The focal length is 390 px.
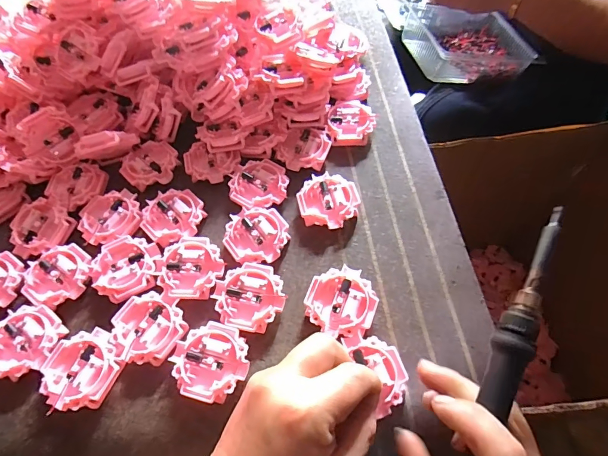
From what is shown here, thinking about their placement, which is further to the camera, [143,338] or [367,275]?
[367,275]

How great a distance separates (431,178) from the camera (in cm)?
36.2

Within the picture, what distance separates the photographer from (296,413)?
0.20 metres

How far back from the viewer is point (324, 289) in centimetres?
30.2

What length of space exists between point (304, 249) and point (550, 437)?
82.3 cm

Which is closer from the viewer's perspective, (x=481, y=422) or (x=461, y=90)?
(x=481, y=422)

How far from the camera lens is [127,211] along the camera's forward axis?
1.130ft

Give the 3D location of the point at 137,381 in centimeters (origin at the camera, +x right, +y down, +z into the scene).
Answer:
(-12.3, 11.3, 28.7)

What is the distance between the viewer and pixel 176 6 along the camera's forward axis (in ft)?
1.20

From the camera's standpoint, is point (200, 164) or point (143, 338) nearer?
point (143, 338)

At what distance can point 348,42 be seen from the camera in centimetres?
42.3

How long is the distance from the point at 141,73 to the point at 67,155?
0.10 meters

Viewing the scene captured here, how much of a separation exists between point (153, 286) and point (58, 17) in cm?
27.9

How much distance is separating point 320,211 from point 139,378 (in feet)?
0.63

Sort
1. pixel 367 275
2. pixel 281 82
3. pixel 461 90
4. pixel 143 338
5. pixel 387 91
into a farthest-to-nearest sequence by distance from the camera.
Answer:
pixel 461 90
pixel 387 91
pixel 281 82
pixel 367 275
pixel 143 338

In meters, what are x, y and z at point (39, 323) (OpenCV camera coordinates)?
(-0.201, 0.073, 0.296)

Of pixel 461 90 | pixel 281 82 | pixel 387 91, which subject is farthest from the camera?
pixel 461 90

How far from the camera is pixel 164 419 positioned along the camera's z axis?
0.27 m

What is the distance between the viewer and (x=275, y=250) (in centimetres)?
32.2

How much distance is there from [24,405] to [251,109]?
0.987 ft

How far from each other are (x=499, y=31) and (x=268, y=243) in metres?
0.69

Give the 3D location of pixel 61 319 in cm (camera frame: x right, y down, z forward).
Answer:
(-19.3, 7.3, 31.0)

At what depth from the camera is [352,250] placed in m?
0.33
